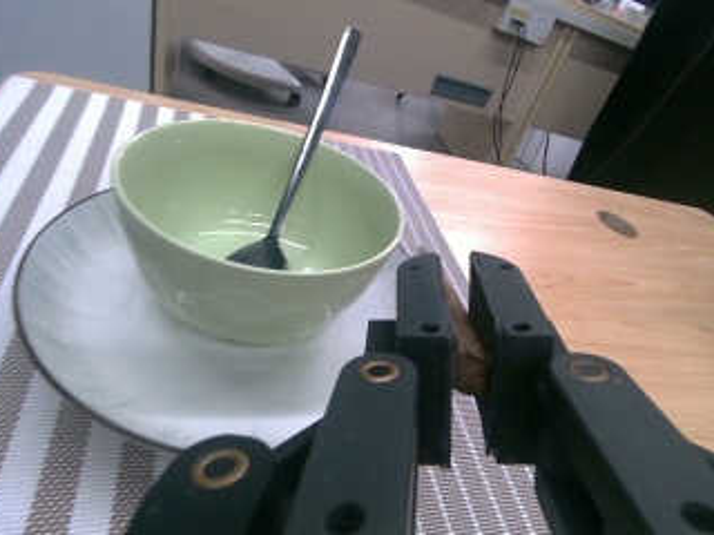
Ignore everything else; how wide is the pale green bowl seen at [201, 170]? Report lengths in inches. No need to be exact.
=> 4 in
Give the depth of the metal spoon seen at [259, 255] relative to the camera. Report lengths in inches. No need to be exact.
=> 9 in
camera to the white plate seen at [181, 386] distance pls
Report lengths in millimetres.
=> 195 mm
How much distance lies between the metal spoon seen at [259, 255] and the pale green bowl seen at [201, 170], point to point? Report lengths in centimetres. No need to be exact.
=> 5 cm
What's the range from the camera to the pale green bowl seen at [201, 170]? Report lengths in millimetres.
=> 236 mm
